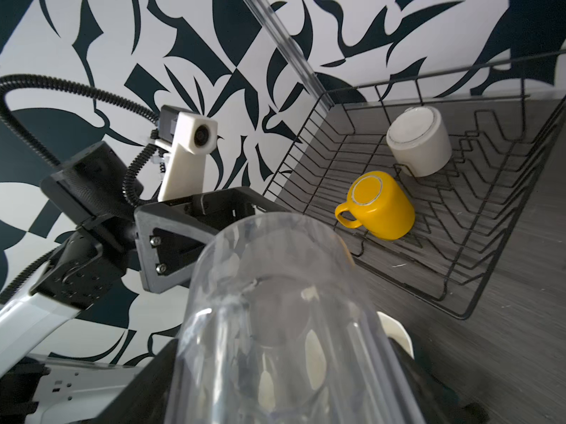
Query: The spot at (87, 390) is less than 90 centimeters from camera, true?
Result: Yes.
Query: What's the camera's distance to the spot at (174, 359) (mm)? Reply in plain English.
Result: The z-distance from the camera to the spot at (174, 359) is 78 millimeters.
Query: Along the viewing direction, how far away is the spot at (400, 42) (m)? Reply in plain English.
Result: The depth of the spot at (400, 42) is 0.511 meters.
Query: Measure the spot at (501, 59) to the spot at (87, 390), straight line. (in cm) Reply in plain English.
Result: Going straight from the spot at (501, 59) to the spot at (87, 390) covers 87.0 centimeters.
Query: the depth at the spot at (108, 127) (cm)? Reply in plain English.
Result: Looking through the camera, the spot at (108, 127) is about 52.3 centimeters away.
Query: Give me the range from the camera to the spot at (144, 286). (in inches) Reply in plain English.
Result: The distance from the camera to the spot at (144, 286) is 7.4 inches.
